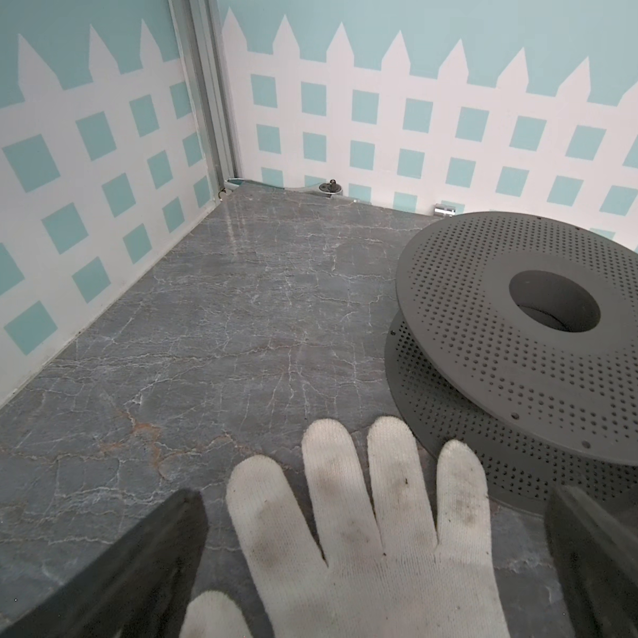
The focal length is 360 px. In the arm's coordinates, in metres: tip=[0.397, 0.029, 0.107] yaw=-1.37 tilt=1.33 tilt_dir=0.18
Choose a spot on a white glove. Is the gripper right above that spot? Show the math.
White glove: at (385, 575)
Where the gripper would land: (355, 603)
Gap right in the picture ≈ 0.013 m
Gap up in the picture ≈ 0.011 m
Picture right, in the arm's axes = (cos(yaw), sin(yaw)) = (cos(-1.37), sin(-1.37)) = (0.199, -0.980)
Picture up, in the arm's axes = (-sin(yaw), cos(yaw)) = (0.980, 0.199)
Move = gap right × picture right + gap up × picture up = 0.013 × (0.199, -0.980) + 0.011 × (0.980, 0.199) = (0.013, -0.011) m
Goal = tip + move = (0.397, 0.029) + (0.013, -0.011) = (0.410, 0.018) m
Length of the move = √(0.013² + (-0.011)²) = 0.017 m
Lined up (within 0.02 m)? 0.017 < 0.02, so yes
